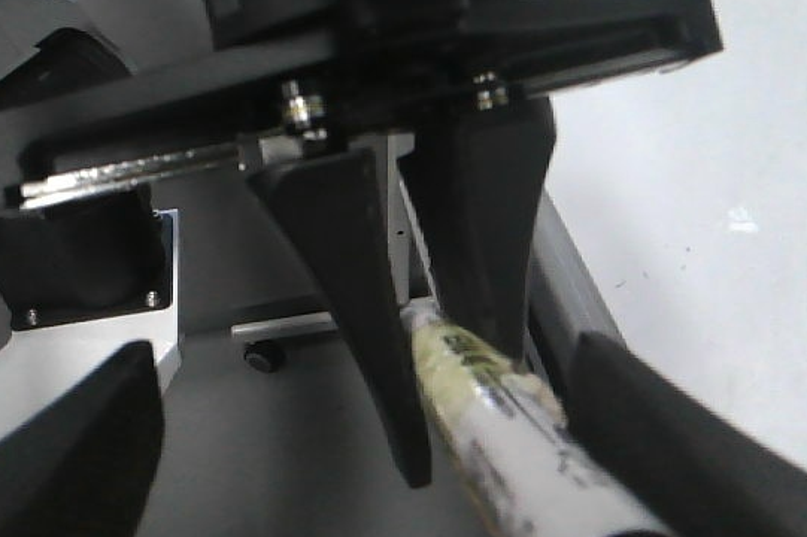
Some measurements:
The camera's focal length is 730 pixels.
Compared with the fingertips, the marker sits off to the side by 1.9 cm right.
